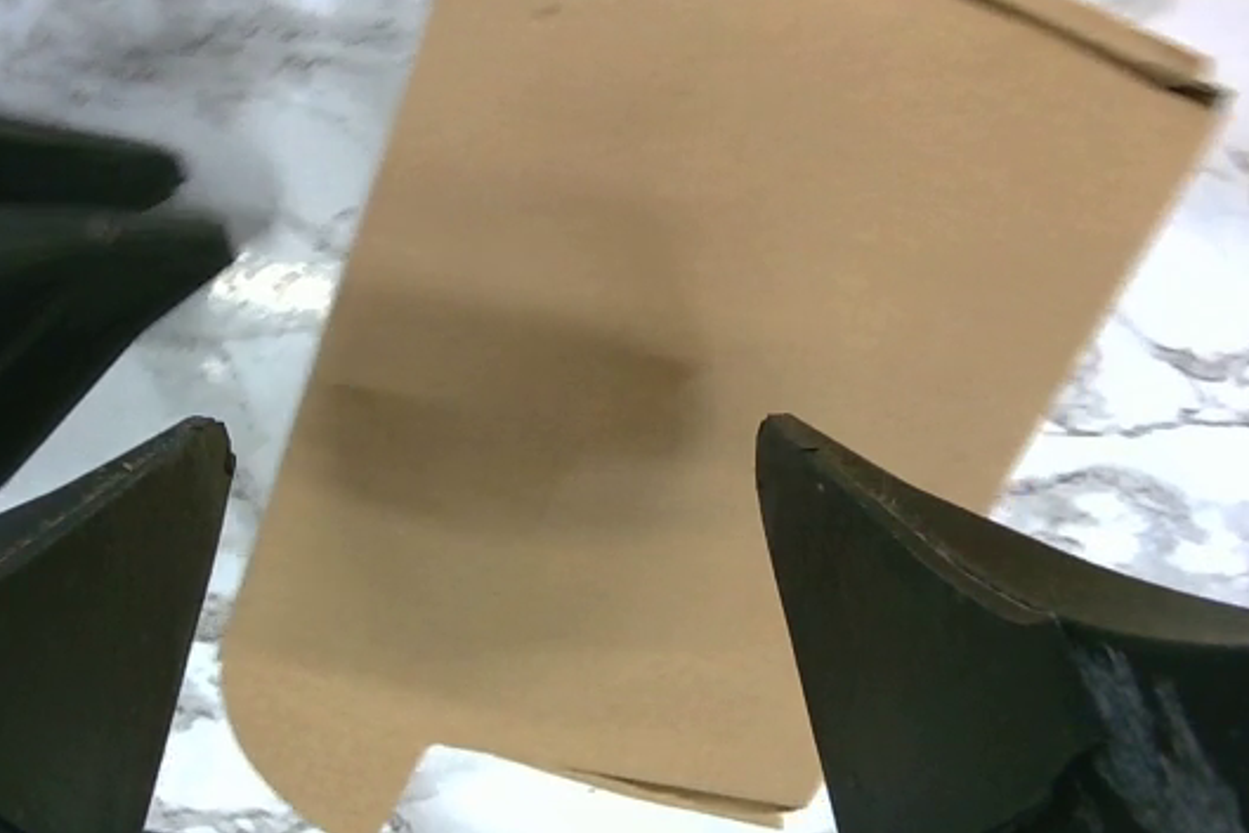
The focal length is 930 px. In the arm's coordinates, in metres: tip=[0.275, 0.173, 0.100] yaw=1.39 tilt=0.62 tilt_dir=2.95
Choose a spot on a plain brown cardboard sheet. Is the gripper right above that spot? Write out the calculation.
Plain brown cardboard sheet: pixel (737, 161)
Going straight down, the gripper lands at: (492, 389)
Gap right in the image ≈ 0.042 m
Gap up in the image ≈ 0.041 m
Image right, in the arm's axes = (cos(yaw), sin(yaw)) = (cos(1.39), sin(1.39)) = (0.180, 0.984)
Image up, in the arm's axes = (-sin(yaw), cos(yaw)) = (-0.984, 0.180)
Move = gap right * image right + gap up * image up = 0.042 * (0.180, 0.984) + 0.041 * (-0.984, 0.180) = (-0.033, 0.049) m
New position = tip + move = (0.275, 0.173) + (-0.033, 0.049) = (0.242, 0.222) m
Length of the move = sqrt((-0.033)^2 + 0.049^2) = 0.059 m
Lined up (within 0.02 m)? 0.059 >= 0.02, so no
